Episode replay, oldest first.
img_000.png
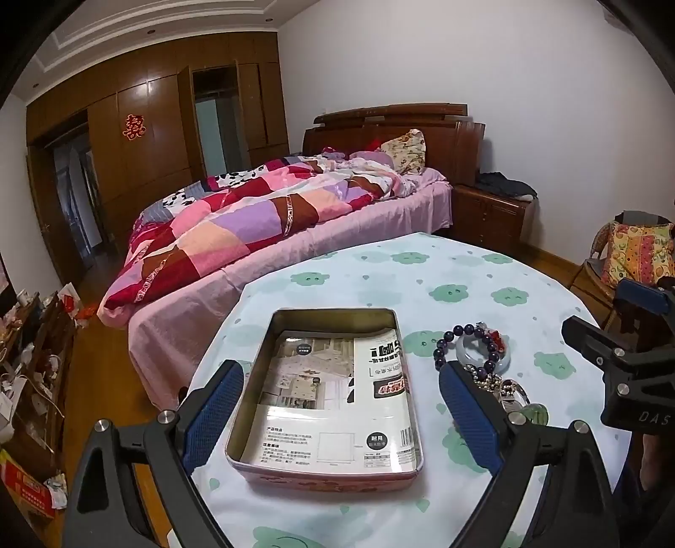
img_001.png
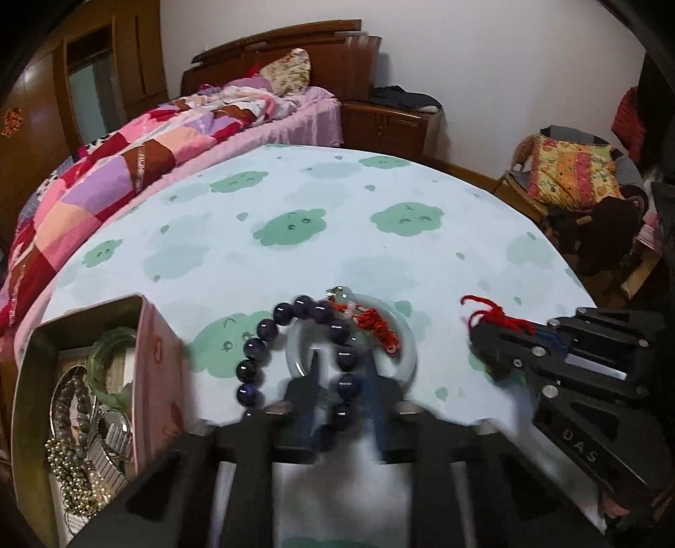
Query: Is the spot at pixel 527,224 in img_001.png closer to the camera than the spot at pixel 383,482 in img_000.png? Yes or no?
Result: no
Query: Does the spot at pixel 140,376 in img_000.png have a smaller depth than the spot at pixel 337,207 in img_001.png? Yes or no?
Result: no
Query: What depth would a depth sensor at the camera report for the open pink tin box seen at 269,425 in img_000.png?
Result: approx. 21.9 cm
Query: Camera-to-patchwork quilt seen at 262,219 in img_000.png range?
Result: approx. 92.9 cm
